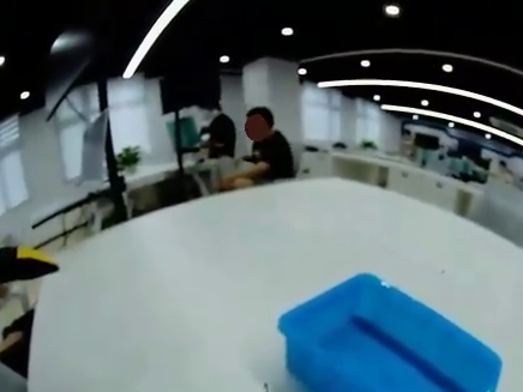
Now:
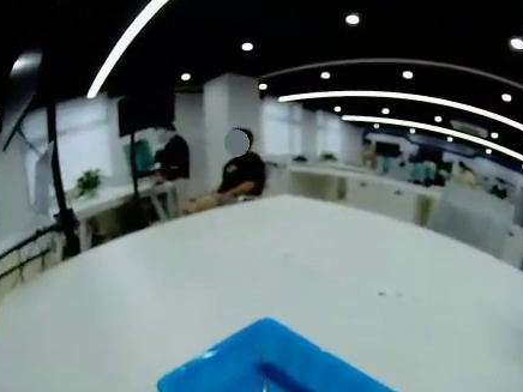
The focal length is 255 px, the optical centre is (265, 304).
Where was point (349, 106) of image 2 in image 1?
[389, 95]
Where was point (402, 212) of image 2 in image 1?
[444, 204]
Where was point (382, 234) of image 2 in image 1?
[432, 221]
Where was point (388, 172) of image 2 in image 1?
[427, 164]
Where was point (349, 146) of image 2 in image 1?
[389, 136]
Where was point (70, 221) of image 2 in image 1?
[120, 188]
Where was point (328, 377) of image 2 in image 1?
[420, 328]
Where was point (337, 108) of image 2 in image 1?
[376, 97]
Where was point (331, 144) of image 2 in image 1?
[371, 132]
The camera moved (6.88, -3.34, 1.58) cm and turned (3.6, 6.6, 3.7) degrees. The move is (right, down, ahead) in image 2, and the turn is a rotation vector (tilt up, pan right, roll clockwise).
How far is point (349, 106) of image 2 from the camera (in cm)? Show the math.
Same point in image 1: (389, 95)
Lens distortion: too large to triangulate
Depth by eye ≈ 388.4 cm
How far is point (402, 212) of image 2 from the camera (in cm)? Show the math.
Same point in image 1: (444, 204)
Lens distortion: too large to triangulate
Depth by eye ≈ 191.8 cm
